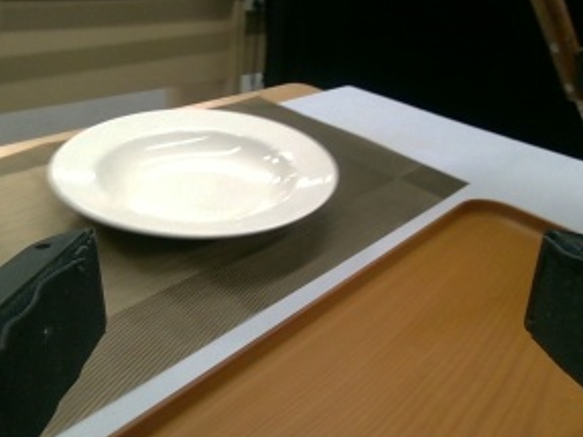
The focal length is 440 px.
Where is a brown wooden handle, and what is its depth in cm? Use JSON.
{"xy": [567, 45], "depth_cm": 26.0}
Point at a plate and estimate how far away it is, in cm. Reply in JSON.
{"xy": [167, 171], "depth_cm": 37.9}
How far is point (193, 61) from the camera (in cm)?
180.5
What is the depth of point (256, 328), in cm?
25.1
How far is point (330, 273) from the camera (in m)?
0.299
